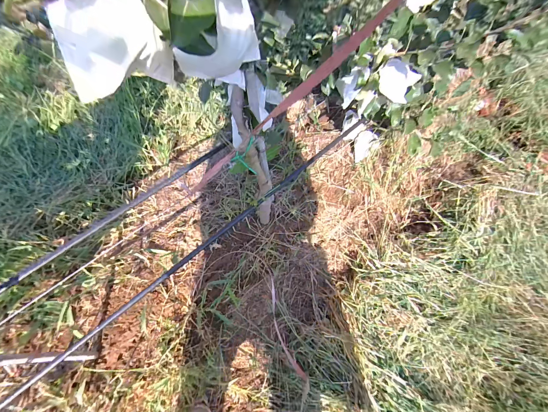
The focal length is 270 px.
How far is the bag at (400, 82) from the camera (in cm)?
78.1
